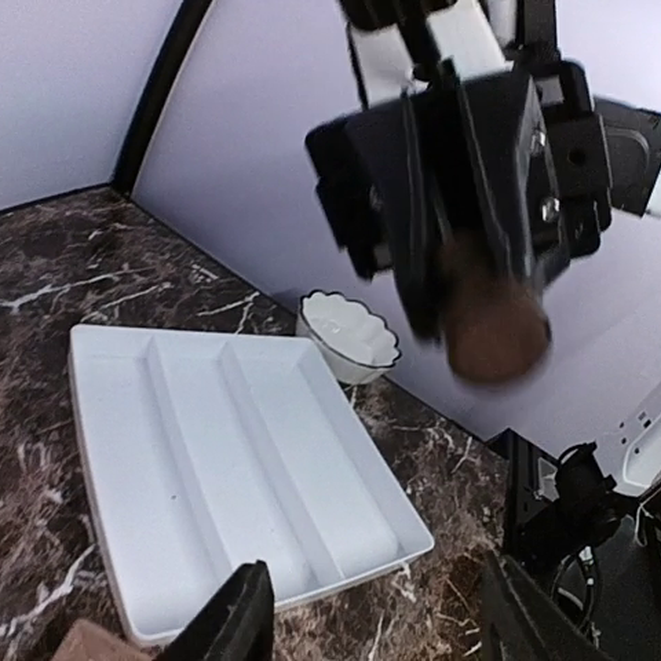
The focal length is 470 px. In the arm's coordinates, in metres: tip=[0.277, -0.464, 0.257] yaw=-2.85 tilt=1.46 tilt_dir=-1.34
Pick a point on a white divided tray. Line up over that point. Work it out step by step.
White divided tray: at (229, 455)
Where the gripper would land: below the image
Gap right in the image ≈ -0.013 m
Gap up in the image ≈ 0.227 m
Image right, in the arm's axes = (cos(yaw), sin(yaw)) = (cos(-2.85), sin(-2.85)) = (-0.958, -0.287)
Image up, in the arm's axes = (-sin(yaw), cos(yaw)) = (0.287, -0.958)
Move = gap right × image right + gap up × image up = -0.013 × (-0.958, -0.287) + 0.227 × (0.287, -0.958) = (0.078, -0.214) m
New position = tip + move = (0.277, -0.464) + (0.078, -0.214) = (0.355, -0.678) m
Length of the move = √(0.078² + (-0.214)²) = 0.228 m
Lined up before the move (within 0.02 m)? 0.228 ≥ 0.02, so no
